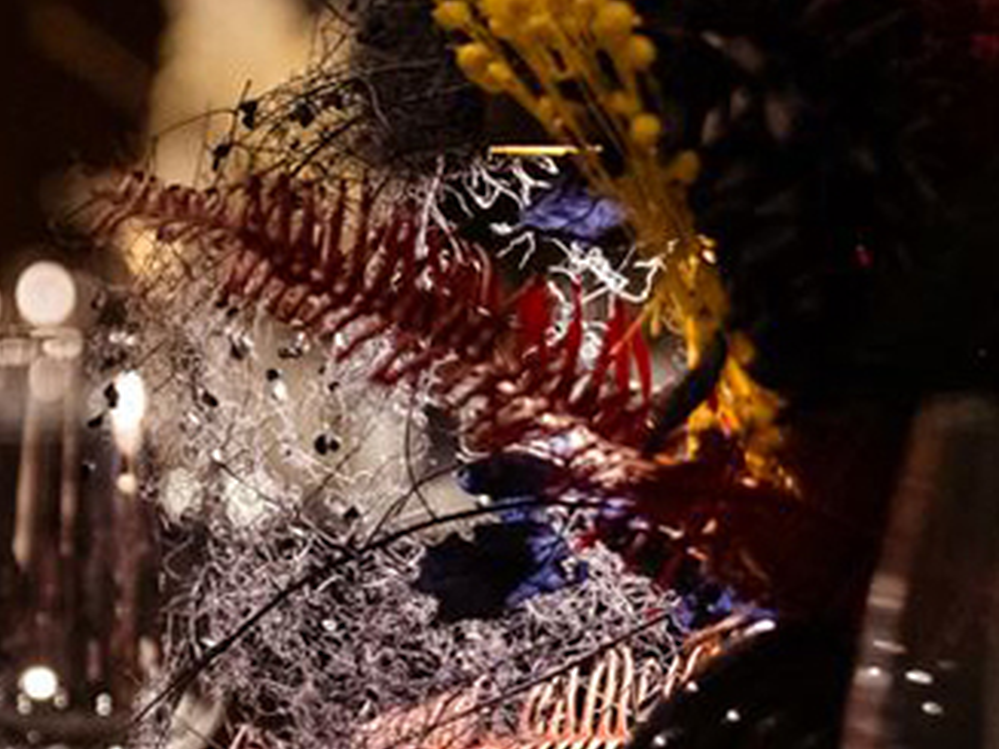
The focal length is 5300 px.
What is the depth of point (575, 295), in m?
1.058
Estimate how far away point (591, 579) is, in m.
1.053
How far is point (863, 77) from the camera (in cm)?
93.3
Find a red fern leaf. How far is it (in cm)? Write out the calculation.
Pixel: (413, 310)
Endpoints: (120, 181), (652, 414)
Size in pixels = √((652 - 120)² + (414 - 181)²) = 581 px
True size ≈ 10.7 cm
Depth = focal length · true size / size in pixels = 5300 · 10.7 / 581 = 97.6 cm
